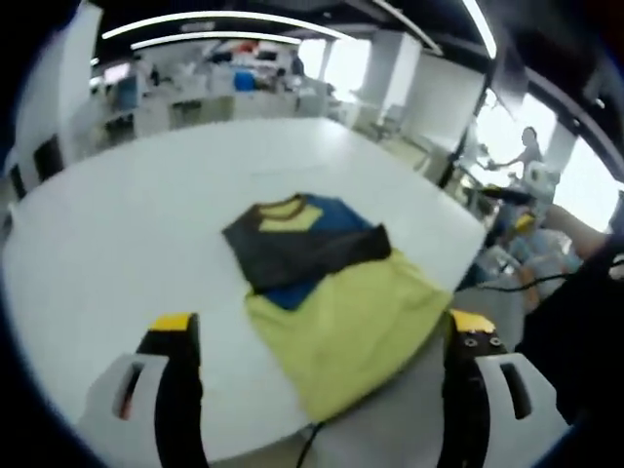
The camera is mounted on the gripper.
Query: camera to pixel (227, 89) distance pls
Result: 1832 mm
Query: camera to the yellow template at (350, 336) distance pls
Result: 289 mm
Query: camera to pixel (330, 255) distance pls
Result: 398 mm
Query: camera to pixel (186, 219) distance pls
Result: 390 mm
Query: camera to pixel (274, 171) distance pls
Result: 612 mm
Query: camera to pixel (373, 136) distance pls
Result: 3645 mm
